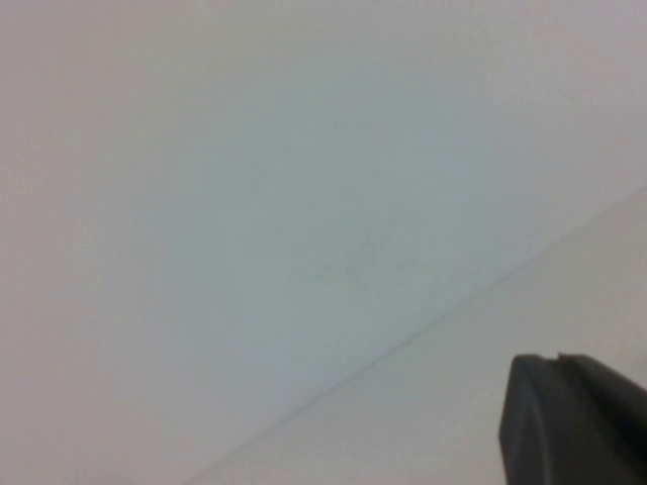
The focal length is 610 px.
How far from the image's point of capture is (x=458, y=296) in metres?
0.604

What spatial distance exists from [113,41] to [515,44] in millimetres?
314

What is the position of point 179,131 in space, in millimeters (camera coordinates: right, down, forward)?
(-102, -88, 457)

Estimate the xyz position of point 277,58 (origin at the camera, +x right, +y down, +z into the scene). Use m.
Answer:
(-0.029, -0.143, 0.454)

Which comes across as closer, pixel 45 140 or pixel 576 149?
pixel 45 140

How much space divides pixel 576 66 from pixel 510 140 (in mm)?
83

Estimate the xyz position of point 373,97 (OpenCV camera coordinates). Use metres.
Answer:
(0.045, -0.122, 0.489)

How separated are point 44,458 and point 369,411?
0.292 metres

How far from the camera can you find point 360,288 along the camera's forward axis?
0.567 metres

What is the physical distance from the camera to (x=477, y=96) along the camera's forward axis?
518mm

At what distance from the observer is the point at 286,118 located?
0.475 m

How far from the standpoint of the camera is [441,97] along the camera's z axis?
1.664 ft

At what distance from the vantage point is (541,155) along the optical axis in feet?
1.845

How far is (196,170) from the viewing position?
1.553ft

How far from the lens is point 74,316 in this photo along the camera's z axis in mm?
503

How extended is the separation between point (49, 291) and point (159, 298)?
0.276 ft

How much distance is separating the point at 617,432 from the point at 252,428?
539 mm

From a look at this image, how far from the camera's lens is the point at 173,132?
45.6 cm

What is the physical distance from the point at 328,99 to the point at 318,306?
0.189 m
